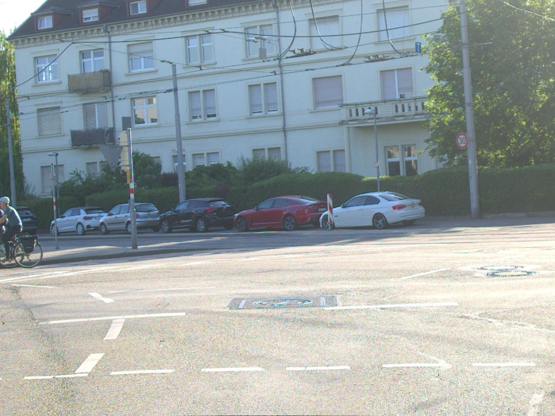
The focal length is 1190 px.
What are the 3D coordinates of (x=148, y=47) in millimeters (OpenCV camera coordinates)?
(-8344, -10356, 77039)

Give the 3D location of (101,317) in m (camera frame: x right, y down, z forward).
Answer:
(-2.00, 1.23, 13.47)

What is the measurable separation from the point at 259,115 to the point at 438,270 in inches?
2188

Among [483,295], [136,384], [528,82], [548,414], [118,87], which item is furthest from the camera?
[118,87]

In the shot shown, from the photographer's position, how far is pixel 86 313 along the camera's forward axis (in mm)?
13943

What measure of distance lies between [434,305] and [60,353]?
181 inches

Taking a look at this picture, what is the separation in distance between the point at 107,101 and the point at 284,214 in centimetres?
3244

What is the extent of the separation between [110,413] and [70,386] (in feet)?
3.90

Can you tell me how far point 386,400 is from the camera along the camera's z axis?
8162mm

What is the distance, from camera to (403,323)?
12.0m

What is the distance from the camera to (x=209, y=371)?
947 centimetres

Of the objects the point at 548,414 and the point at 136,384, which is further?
the point at 136,384

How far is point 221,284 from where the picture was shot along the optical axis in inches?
678

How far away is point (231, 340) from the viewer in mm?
11120

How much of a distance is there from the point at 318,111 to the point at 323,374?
62097mm

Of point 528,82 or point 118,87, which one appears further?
point 118,87

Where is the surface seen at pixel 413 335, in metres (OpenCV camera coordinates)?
(1.27, 1.18, 11.12)

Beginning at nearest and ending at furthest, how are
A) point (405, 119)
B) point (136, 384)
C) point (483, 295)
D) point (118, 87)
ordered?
point (136, 384) < point (483, 295) < point (405, 119) < point (118, 87)

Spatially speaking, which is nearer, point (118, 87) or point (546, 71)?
point (546, 71)

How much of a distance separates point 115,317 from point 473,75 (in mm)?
37950

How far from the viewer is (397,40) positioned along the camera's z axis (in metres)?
68.2

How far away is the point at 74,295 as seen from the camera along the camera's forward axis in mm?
16198

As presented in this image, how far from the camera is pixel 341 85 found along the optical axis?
7040 centimetres
